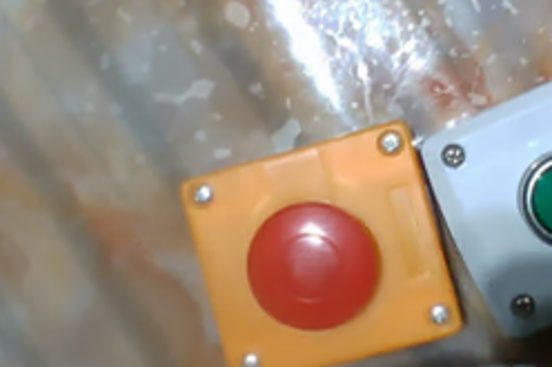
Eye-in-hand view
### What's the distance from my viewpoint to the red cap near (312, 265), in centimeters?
The depth is 30.6cm.

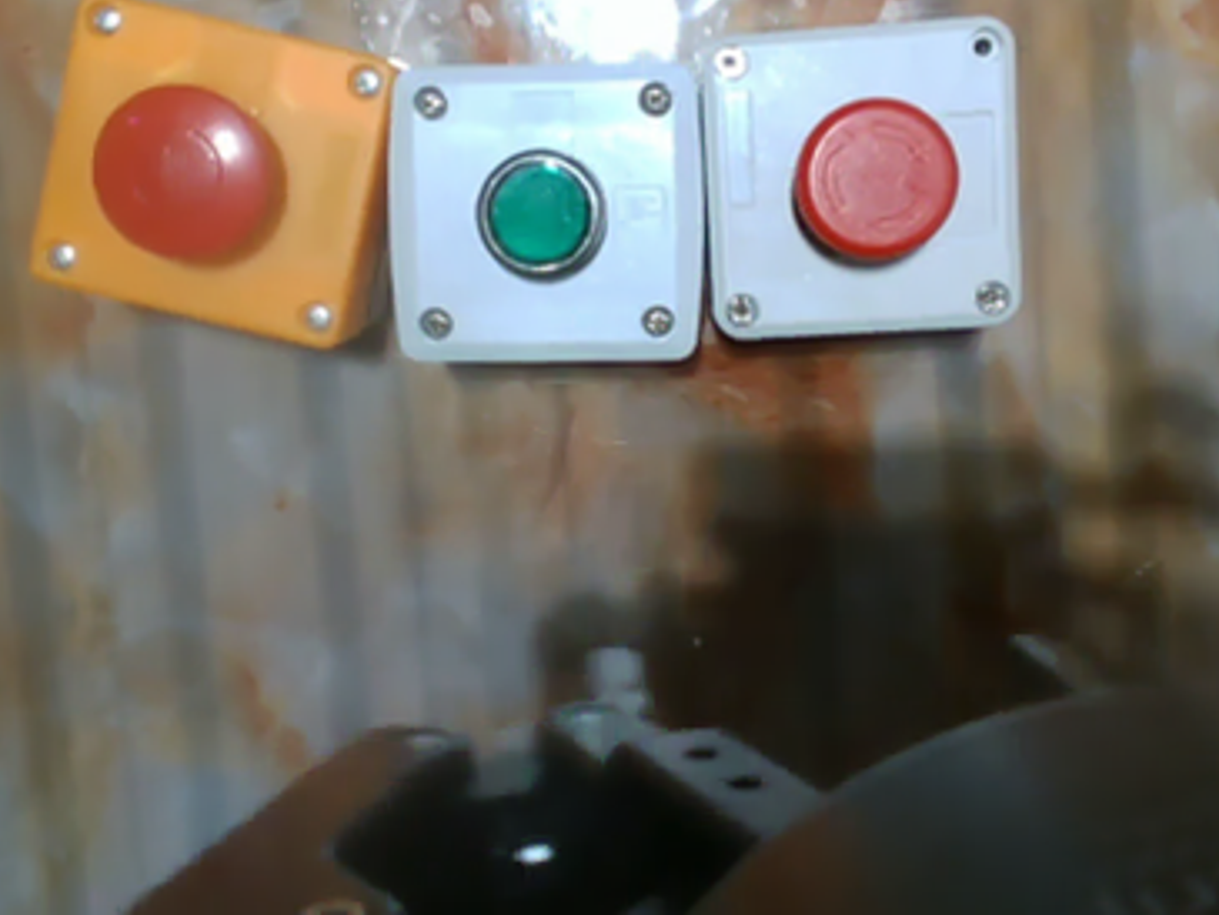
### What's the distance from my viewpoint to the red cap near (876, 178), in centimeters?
The depth is 32.9cm.

